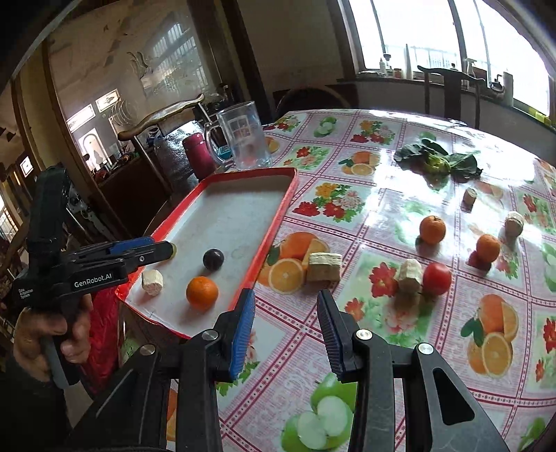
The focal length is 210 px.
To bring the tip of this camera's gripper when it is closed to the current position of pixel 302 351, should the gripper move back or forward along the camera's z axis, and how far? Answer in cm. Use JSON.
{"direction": "forward", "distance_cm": 4.1}

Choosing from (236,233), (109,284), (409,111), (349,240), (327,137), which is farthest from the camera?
(409,111)

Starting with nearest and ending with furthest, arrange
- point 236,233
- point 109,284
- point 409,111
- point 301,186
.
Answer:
point 109,284, point 236,233, point 301,186, point 409,111

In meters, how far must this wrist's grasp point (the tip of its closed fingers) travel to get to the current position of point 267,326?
0.084

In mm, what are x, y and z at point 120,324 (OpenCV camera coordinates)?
(-241, 126, 230)

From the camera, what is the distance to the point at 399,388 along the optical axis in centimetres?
12.2

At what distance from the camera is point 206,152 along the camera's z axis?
54.9cm

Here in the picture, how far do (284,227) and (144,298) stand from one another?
0.230 metres

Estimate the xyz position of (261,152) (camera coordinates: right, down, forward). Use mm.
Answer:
(-45, -179, 415)

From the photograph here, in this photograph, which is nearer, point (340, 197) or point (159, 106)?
point (340, 197)

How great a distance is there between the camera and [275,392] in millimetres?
146

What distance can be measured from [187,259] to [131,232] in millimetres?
1127

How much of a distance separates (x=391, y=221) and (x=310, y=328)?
0.561ft

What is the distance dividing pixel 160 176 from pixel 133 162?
47.0cm

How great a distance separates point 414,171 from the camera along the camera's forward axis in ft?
1.035

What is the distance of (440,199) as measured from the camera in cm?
25.6

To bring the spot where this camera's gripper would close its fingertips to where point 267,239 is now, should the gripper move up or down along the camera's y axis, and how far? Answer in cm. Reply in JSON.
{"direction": "up", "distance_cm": 3.7}

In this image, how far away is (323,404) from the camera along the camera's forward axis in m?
0.131

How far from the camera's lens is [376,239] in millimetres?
240

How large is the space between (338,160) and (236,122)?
0.212 metres

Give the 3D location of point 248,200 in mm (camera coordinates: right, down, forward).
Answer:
(-60, -67, 363)

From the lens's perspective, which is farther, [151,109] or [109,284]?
[151,109]

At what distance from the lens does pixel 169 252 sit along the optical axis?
0.197m

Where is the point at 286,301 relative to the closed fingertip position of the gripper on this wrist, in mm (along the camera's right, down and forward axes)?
(2, 27, 82)

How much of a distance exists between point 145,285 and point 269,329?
0.569ft

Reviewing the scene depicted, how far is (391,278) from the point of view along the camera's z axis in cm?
19.9

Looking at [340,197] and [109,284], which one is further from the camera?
[340,197]
